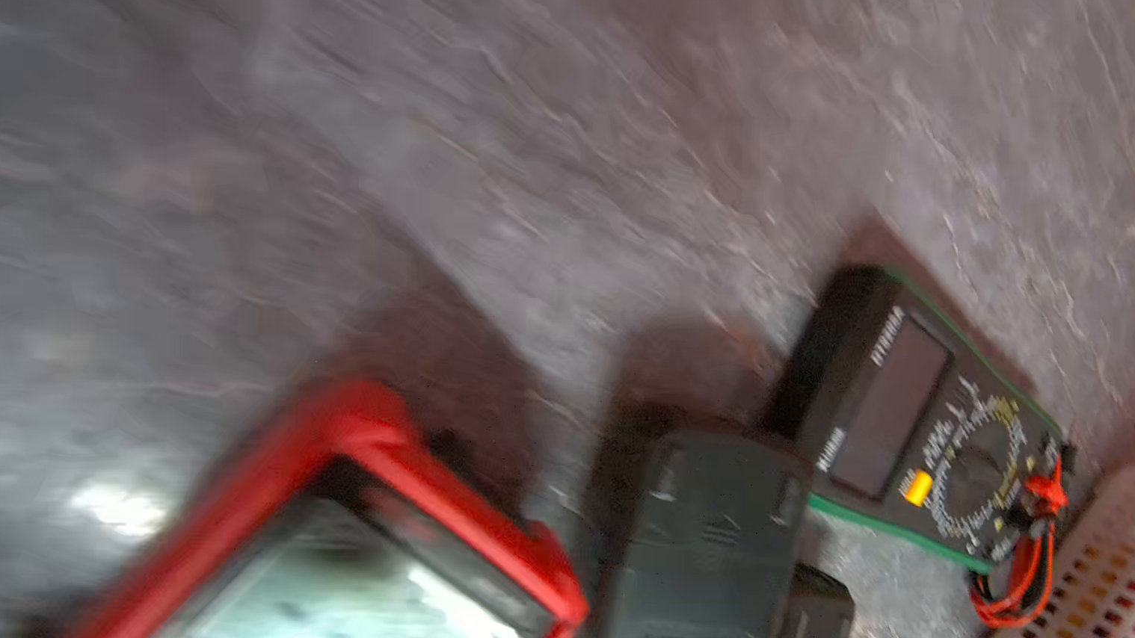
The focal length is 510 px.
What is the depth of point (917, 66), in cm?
19.0
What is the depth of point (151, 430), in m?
0.122
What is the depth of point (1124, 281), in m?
0.288
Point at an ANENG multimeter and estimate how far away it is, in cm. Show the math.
Pixel: (922, 438)
Edge pixels: (866, 523), (961, 333)
Apparent span = √((961 − 866)² + (523 − 333)²) = 212 px
Real span ≈ 8.0 cm
Depth = focal length × real span ÷ apparent span = 510 × 8.0 ÷ 212 = 19.2 cm
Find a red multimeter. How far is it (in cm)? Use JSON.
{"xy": [339, 559], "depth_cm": 10.2}
